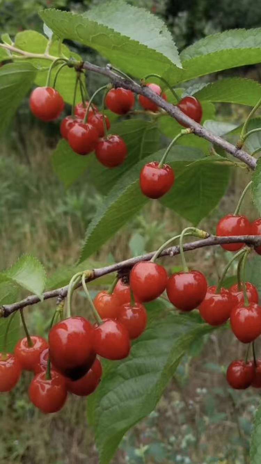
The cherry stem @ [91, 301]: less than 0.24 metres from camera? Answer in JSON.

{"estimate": false}

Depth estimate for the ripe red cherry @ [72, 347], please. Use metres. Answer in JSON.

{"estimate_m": 0.353}

